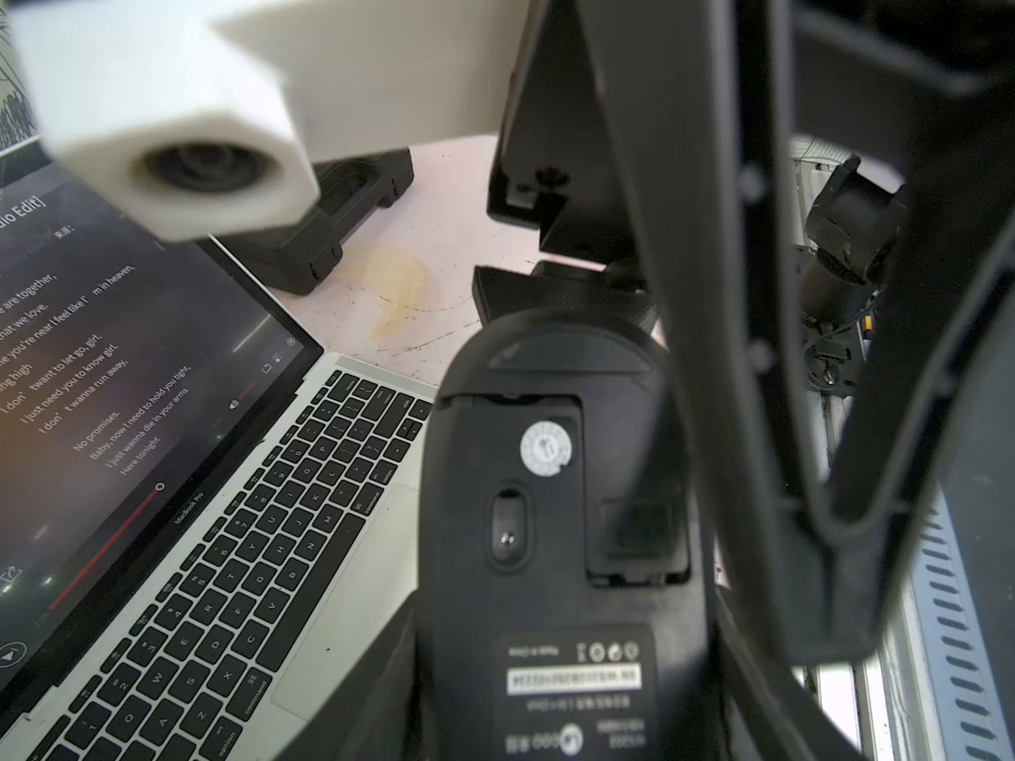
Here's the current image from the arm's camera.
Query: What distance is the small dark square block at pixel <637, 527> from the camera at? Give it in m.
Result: I'd estimate 0.081 meters.
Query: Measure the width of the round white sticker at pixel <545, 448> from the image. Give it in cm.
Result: 1.0 centimeters, roughly.
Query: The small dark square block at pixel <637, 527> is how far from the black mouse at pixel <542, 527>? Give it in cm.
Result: That's roughly 1.8 centimeters.
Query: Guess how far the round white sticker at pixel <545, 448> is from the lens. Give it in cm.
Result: It's roughly 8.4 centimeters from the lens.
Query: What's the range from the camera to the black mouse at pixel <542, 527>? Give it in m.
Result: That's 0.079 meters.
